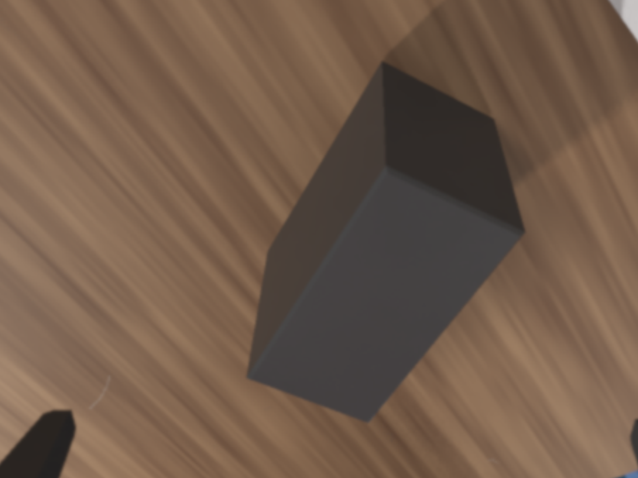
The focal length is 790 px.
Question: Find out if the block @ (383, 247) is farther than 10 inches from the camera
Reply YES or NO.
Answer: NO

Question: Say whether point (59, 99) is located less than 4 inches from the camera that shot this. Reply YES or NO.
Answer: NO

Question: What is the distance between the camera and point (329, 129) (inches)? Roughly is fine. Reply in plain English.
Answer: Close to 8 inches.

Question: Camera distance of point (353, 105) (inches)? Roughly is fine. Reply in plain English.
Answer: About 8 inches.

